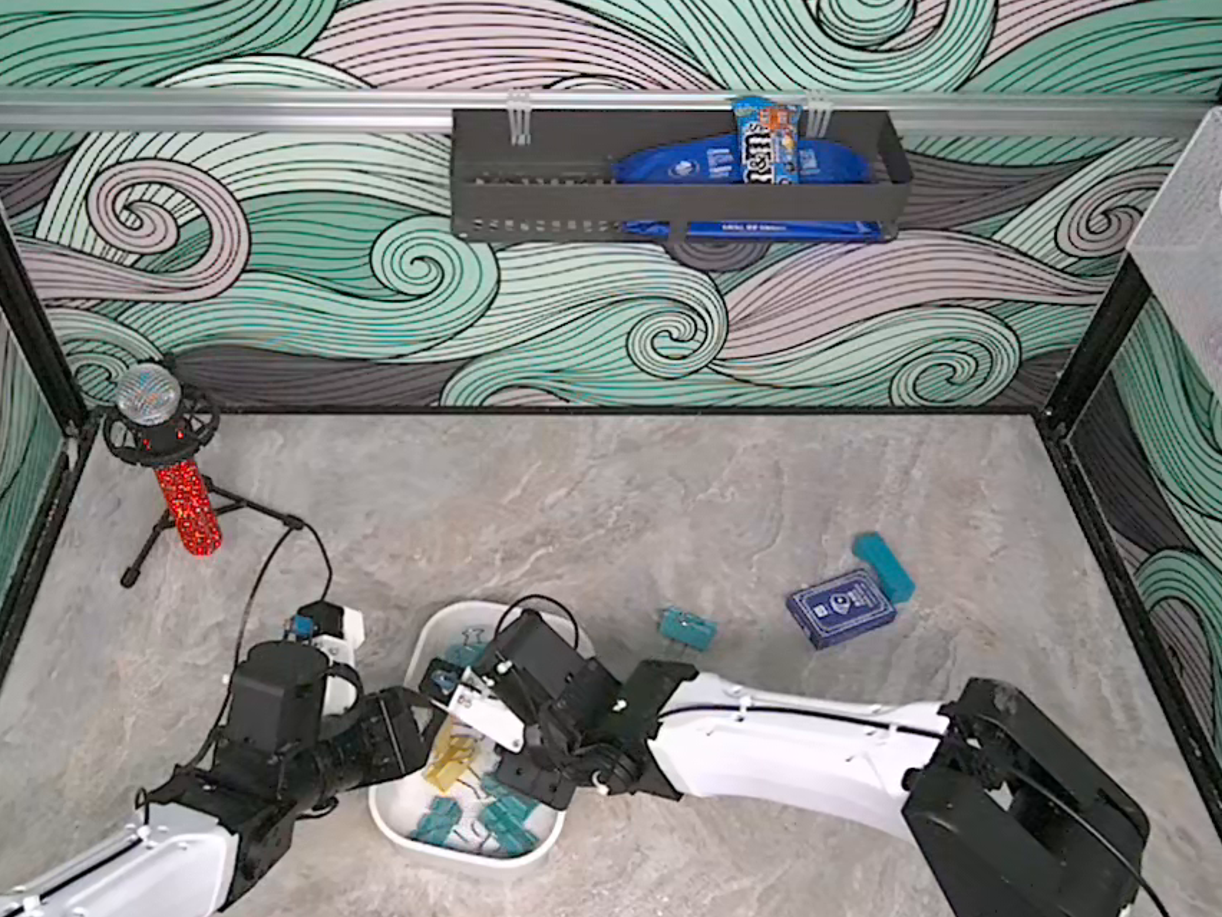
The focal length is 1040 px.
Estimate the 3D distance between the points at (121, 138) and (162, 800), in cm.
67.2
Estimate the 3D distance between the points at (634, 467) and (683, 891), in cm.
48.2
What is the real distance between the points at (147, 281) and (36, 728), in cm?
48.5
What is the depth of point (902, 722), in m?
0.539
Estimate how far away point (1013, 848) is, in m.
0.483
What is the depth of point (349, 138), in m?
1.019
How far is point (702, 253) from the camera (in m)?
1.128
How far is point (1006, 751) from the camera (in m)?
0.536
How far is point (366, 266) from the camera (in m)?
1.133
